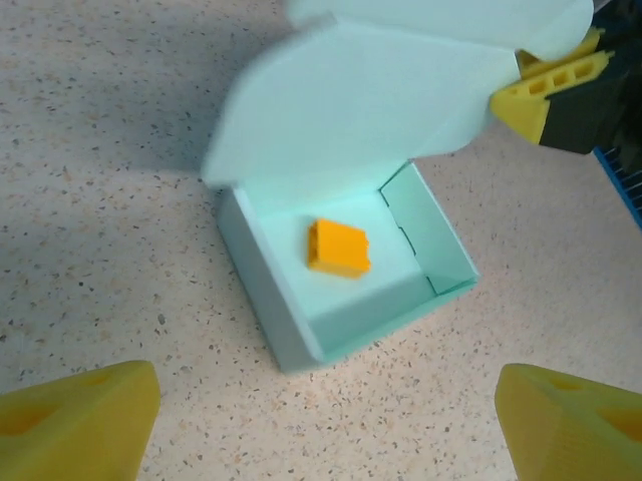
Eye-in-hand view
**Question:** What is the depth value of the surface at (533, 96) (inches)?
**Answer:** ~9.1 inches

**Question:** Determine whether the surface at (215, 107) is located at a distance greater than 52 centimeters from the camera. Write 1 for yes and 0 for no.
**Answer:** 0

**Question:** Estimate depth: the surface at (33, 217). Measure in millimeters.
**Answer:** ~191 millimeters

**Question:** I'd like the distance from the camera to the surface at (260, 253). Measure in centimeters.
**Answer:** ~19.9 centimeters

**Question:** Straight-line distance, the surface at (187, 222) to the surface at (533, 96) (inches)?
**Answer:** ~8.6 inches

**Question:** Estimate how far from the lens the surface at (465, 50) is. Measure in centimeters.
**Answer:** ~19.0 centimeters

